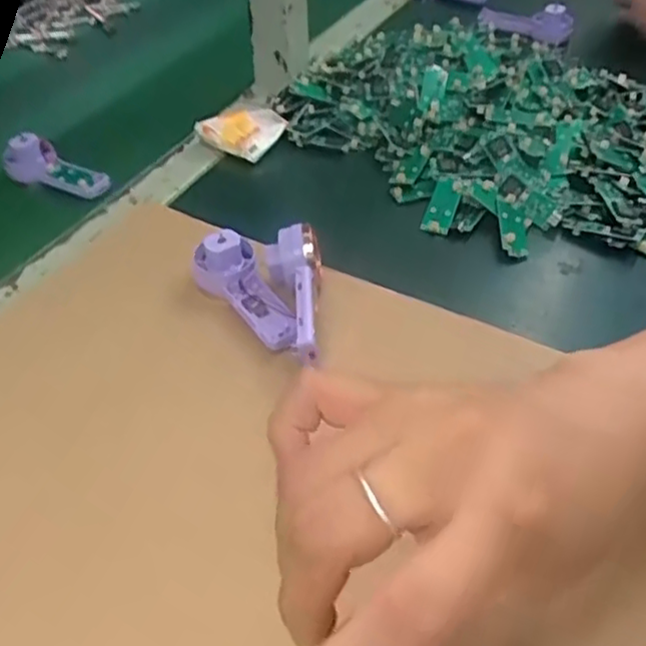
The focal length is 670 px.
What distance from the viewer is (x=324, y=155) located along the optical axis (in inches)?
21.16

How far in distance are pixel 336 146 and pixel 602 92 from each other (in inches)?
8.63

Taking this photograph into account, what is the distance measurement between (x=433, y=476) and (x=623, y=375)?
0.324 feet

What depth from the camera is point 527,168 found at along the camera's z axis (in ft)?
1.595

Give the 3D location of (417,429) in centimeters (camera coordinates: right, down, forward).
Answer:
(2.5, 2.8, 17.8)

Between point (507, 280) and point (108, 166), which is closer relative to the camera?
point (507, 280)

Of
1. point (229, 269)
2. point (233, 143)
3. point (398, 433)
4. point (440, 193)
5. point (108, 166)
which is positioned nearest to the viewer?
point (398, 433)

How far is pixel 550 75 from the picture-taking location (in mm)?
535

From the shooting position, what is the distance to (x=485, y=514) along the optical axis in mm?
156

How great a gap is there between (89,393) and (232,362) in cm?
8.2

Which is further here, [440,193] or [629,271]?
[440,193]

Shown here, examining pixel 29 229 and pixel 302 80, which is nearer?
pixel 29 229

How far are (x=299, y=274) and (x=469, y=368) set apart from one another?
10.8cm

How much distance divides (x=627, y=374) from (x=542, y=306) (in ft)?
0.620

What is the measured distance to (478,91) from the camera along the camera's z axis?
0.543 meters

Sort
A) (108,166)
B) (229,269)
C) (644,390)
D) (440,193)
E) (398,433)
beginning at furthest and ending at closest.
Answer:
(108,166), (440,193), (229,269), (644,390), (398,433)

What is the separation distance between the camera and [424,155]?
1.681ft

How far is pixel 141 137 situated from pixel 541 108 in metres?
0.445

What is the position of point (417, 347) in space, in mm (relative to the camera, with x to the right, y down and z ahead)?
(54, 14, 387)

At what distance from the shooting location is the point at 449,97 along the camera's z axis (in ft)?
1.763

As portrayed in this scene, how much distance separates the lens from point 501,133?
1.622ft

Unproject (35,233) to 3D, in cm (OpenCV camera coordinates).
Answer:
(-21.8, -6.7, 50.8)

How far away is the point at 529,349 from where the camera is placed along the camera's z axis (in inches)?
14.93
